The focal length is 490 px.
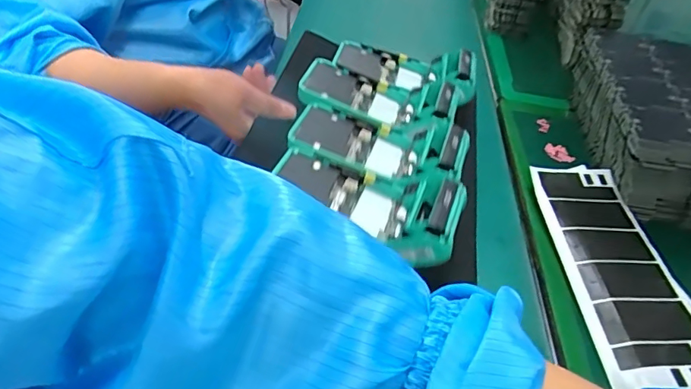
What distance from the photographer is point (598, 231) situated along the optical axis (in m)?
0.480

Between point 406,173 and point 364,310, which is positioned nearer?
point 364,310

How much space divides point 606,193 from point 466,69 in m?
0.213

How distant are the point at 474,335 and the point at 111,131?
19.1 cm

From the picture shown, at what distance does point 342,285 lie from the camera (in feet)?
0.786

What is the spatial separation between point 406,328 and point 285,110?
33.0 centimetres

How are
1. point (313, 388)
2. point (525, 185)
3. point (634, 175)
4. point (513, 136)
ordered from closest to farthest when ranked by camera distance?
1. point (313, 388)
2. point (634, 175)
3. point (525, 185)
4. point (513, 136)

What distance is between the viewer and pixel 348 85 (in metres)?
0.590

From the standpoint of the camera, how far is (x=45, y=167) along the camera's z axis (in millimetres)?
189

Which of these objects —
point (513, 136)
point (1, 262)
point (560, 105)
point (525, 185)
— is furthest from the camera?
point (560, 105)

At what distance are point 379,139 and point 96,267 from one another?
385 mm

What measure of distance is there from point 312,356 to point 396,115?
1.290ft

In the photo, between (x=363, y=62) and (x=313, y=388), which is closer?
(x=313, y=388)

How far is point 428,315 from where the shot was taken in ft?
0.826

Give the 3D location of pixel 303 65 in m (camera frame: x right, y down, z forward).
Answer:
(-0.061, -0.186, 0.710)

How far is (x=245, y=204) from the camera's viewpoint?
264 mm

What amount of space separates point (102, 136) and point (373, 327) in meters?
0.149

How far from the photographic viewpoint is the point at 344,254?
0.245 m

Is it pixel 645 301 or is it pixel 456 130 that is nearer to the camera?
pixel 645 301

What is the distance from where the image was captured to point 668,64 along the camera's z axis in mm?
586

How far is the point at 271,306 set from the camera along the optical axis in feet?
0.772

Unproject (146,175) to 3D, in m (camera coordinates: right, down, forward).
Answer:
(-0.085, -0.008, 0.210)

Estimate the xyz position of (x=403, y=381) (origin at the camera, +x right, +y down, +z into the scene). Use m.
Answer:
(0.029, 0.093, 0.244)
